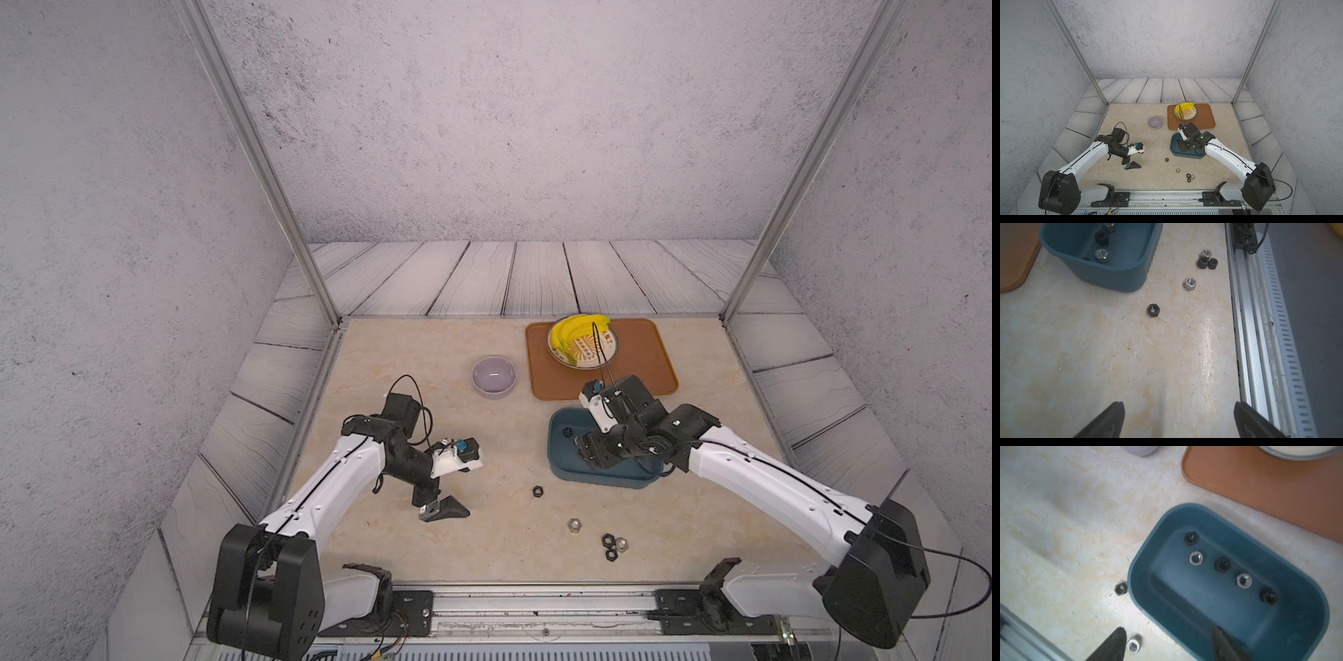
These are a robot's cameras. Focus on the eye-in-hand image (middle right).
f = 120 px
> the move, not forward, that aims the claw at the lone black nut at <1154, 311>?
Left 1.6 in and up 1.0 in
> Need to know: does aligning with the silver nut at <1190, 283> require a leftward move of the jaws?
No
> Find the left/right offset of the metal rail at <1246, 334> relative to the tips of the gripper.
Right 5.7 in
